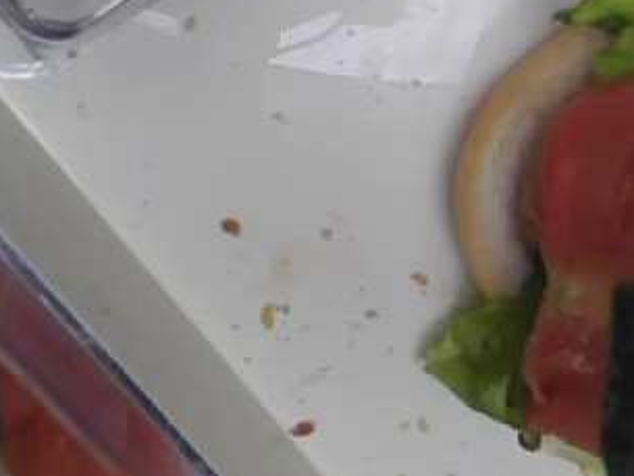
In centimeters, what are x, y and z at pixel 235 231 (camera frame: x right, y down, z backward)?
(-1.7, -0.1, -22.0)

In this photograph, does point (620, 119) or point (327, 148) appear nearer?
point (620, 119)

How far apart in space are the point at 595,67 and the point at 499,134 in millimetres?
22

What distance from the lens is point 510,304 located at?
0.707 ft

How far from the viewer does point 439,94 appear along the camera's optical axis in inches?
8.23

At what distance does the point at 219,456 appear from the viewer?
22.2 centimetres

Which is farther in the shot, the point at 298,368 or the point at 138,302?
the point at 298,368

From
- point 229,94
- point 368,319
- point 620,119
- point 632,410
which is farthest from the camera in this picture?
point 368,319

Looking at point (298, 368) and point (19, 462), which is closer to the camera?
point (19, 462)

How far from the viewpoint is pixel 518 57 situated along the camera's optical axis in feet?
0.679

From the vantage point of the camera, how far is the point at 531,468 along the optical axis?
0.255 meters

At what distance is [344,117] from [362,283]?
40mm

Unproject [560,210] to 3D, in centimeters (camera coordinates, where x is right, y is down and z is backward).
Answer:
(4.4, -0.5, -18.7)

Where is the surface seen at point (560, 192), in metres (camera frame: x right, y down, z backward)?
(0.044, -0.008, -0.186)

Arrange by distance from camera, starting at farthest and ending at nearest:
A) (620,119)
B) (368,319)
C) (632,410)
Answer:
(368,319) → (620,119) → (632,410)

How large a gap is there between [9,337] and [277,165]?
2.48 inches

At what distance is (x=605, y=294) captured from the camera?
0.624ft

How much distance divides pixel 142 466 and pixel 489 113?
100 millimetres

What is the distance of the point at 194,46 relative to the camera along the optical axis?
0.657 ft

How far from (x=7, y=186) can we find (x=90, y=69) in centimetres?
2.8

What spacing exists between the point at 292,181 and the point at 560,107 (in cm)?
5.7

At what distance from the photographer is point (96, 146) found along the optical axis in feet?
0.683

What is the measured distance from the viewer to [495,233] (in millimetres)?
208
